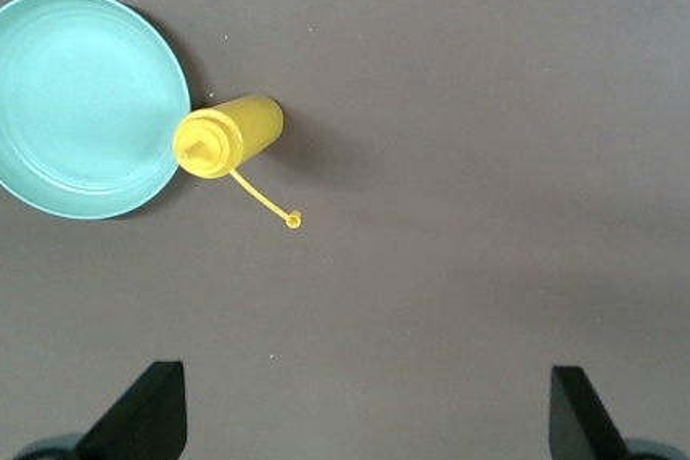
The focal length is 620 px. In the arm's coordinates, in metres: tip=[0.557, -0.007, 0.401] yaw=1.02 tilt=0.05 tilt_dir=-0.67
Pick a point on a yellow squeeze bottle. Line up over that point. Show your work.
Yellow squeeze bottle: at (219, 137)
Going straight down, the gripper lands at: (400, 146)
Offset right in the image ≈ -0.116 m
Offset up in the image ≈ 0.031 m
Image right, in the arm's axes = (cos(yaw), sin(yaw)) = (cos(1.02), sin(1.02)) = (0.523, 0.852)
Image up, in the arm's axes = (-sin(yaw), cos(yaw)) = (-0.852, 0.523)
Move = offset right × image right + offset up × image up = -0.116 × (0.523, 0.852) + 0.031 × (-0.852, 0.523) = (-0.087, -0.083) m
Goal = tip + move = (0.557, -0.007) + (-0.087, -0.083) = (0.470, -0.090) m
Length of the move = √((-0.087)² + (-0.083)²) = 0.120 m
Lined up already (within 0.02 m)? 0.120 ≥ 0.02, so no
